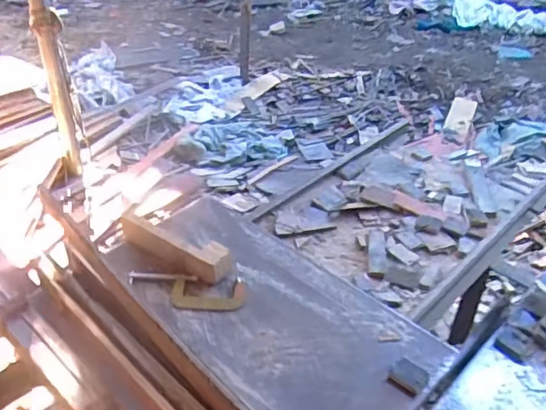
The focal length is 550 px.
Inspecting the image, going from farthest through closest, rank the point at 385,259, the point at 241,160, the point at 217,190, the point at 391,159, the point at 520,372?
the point at 241,160
the point at 217,190
the point at 391,159
the point at 385,259
the point at 520,372

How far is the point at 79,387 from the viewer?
0.88 metres

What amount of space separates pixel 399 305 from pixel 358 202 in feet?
1.25

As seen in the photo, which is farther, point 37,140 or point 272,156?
point 272,156

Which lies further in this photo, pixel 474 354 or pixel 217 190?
pixel 217 190

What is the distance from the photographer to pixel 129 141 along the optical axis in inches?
113.08

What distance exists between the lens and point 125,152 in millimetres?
2744

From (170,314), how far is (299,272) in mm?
288

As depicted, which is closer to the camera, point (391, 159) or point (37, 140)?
point (391, 159)

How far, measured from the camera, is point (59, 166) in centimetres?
247.0

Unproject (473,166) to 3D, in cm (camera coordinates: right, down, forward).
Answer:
(58.3, -11.1, 160.6)

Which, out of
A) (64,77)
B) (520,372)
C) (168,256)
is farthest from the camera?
(64,77)

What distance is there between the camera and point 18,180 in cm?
243.6

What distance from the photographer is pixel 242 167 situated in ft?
9.33

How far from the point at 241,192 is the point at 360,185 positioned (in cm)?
111.3

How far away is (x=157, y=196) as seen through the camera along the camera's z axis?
244.5 centimetres

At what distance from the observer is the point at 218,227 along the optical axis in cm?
127.5

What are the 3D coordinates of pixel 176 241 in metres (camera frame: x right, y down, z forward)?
(-0.206, 0.078, 1.165)

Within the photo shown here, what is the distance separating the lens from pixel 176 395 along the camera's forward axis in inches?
30.71

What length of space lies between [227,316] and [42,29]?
1.59 m

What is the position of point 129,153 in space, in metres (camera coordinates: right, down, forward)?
(-0.721, -0.256, 2.746)

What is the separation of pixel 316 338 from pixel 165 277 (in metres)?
0.33

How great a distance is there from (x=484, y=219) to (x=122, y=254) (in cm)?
90.3
